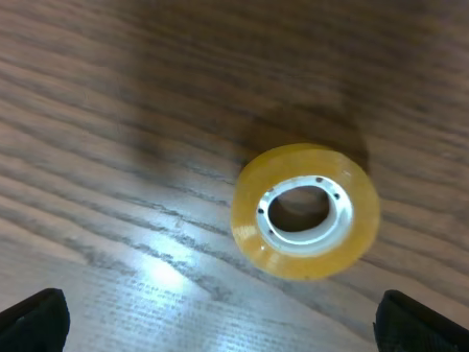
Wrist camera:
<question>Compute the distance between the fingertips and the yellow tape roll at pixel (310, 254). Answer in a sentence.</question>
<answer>The gap from the gripper tips to the yellow tape roll is around 5.7 centimetres.</answer>
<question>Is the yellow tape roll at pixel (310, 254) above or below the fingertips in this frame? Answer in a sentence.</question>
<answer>The yellow tape roll at pixel (310, 254) appears above the fingertips in the frame.</answer>
